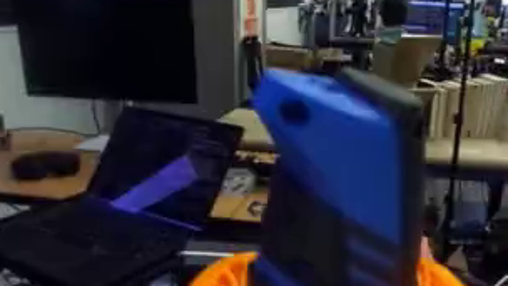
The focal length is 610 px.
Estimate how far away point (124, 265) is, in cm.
91.2
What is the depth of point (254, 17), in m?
3.056
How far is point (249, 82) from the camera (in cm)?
308.4
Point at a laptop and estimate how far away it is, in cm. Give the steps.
Location: (101, 240)
Edges: (26, 277), (230, 125)
Span in the image = √((230 − 26)² + (277 − 125)²) = 254 px
Actual span ≈ 41.1 cm
Depth = focal length × actual span / span in the image = 610 × 41.1 / 254 = 98.7 cm
